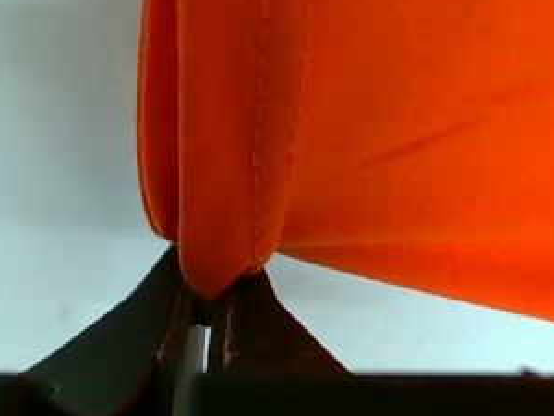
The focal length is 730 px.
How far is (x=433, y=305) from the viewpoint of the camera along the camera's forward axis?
7.17 inches

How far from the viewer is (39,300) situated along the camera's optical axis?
187 millimetres

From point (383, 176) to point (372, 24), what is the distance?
3.3 cm

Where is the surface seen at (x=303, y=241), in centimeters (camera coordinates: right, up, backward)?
(0.5, -0.7, -14.8)

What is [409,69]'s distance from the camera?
4.78 inches

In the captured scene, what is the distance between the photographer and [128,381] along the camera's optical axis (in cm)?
7.8

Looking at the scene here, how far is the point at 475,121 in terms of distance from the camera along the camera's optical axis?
0.131 meters

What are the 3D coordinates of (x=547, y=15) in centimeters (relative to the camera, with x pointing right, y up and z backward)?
(4.3, 3.0, -11.5)

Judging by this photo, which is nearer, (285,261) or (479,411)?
(479,411)

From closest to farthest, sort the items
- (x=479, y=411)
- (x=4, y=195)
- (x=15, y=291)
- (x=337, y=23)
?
(x=479, y=411) < (x=337, y=23) < (x=4, y=195) < (x=15, y=291)

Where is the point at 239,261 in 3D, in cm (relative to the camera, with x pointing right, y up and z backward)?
(-0.7, -0.9, -12.7)

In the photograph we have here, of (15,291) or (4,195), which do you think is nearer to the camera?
(4,195)

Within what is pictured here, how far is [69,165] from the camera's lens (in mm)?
145

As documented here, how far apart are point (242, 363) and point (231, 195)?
0.178 feet

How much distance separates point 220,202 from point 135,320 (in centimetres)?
4.1

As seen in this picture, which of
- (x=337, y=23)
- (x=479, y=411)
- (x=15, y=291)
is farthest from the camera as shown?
(x=15, y=291)

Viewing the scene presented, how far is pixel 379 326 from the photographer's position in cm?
19.1

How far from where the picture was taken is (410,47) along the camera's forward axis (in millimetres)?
119

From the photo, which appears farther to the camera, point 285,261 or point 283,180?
point 285,261

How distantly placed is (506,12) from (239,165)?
52mm

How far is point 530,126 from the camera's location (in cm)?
13.1

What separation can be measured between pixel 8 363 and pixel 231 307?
0.453ft

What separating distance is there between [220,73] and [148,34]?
14 mm
